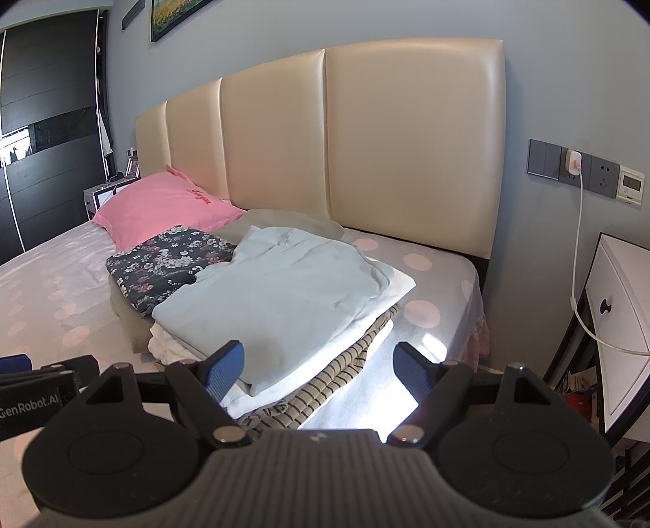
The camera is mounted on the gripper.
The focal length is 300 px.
(1) Hey, which is nearer the camera, the spot at pixel 273,130 or the spot at pixel 249,402?
Solution: spot at pixel 249,402
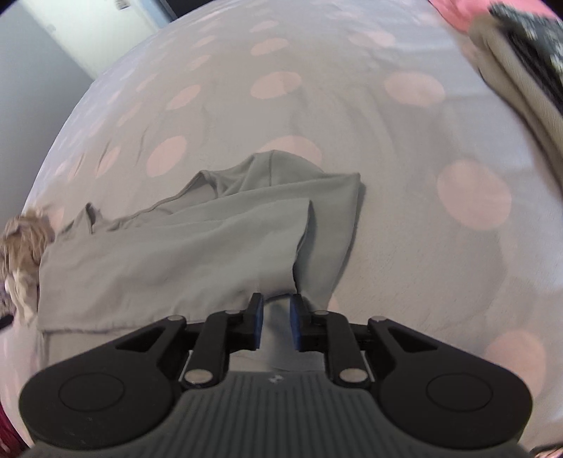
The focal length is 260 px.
(2) Hey, which is nearer the camera, the spot at pixel 188,282 or the spot at pixel 278,28?
Solution: spot at pixel 188,282
